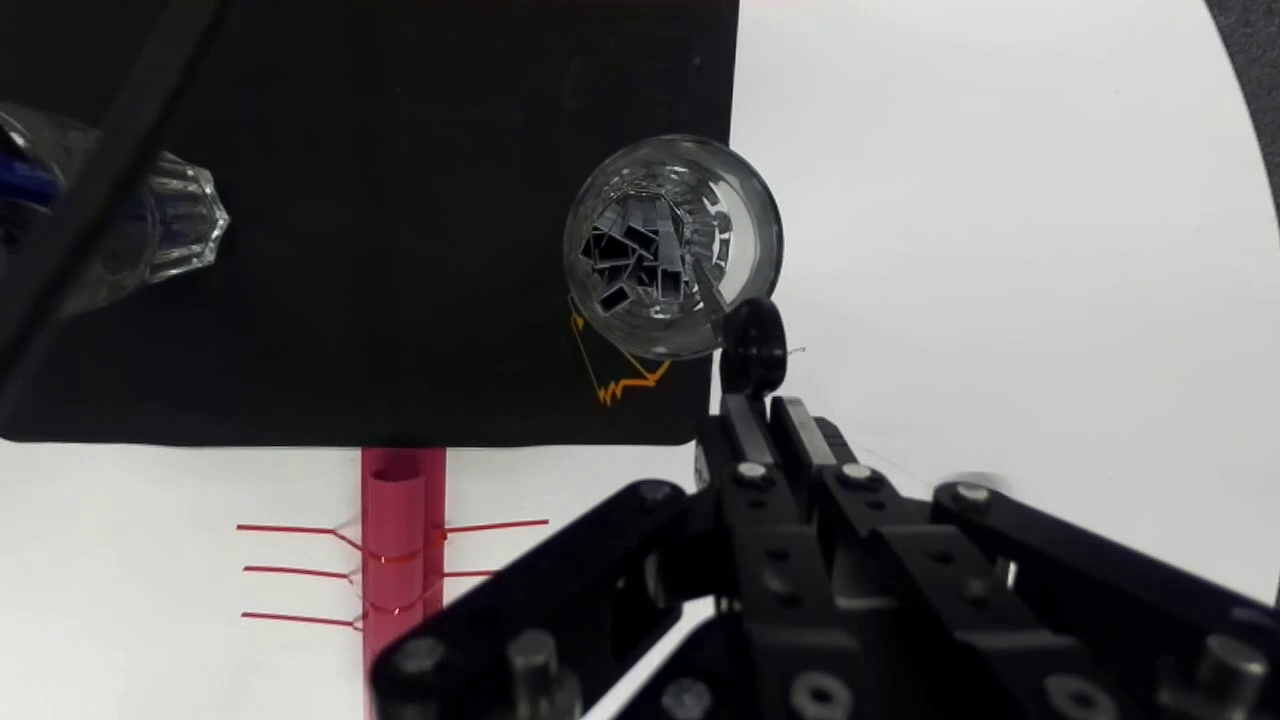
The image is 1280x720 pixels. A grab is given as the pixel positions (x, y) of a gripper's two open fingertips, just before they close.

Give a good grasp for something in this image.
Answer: [[343, 545], [450, 548]]

